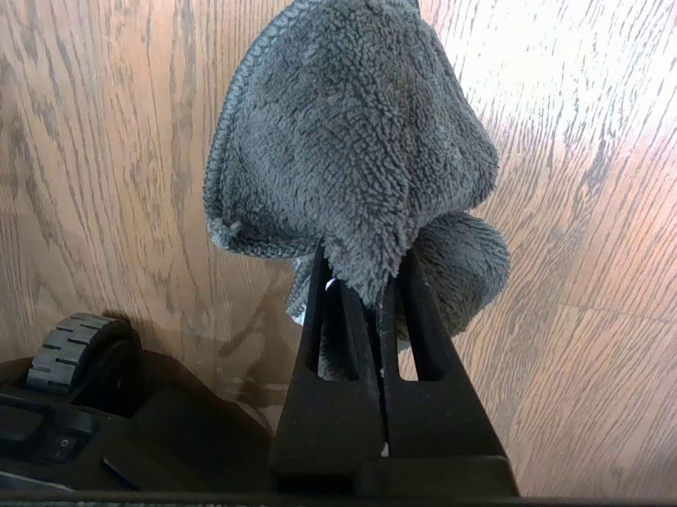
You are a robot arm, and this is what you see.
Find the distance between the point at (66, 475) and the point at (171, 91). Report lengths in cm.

35.3 centimeters.

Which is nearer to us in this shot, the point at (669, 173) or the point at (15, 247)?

The point at (669, 173).

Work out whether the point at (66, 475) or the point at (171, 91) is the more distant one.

The point at (171, 91).

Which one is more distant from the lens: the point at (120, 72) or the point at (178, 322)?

The point at (178, 322).

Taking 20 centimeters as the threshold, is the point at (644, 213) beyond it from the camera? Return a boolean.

True

